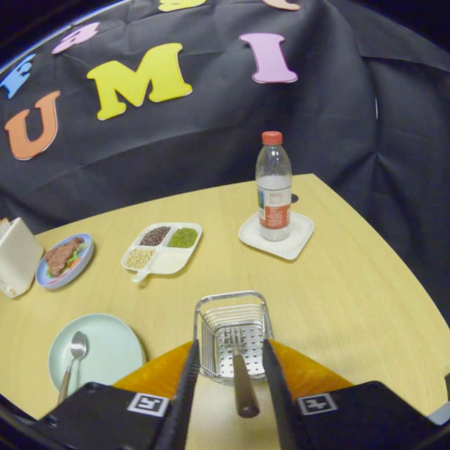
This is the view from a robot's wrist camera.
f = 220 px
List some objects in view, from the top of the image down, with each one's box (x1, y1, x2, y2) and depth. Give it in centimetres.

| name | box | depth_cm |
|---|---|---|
| plastic bottle | [255, 131, 292, 241] | 31.3 |
| white divided plate | [239, 212, 314, 260] | 42.3 |
| white divided plate | [121, 222, 203, 283] | 40.1 |
| cooked meat | [43, 237, 84, 277] | 40.9 |
| metal wire basket | [193, 291, 274, 384] | 27.5 |
| light green plate | [49, 314, 145, 395] | 25.6 |
| metal spoon | [58, 331, 87, 405] | 25.2 |

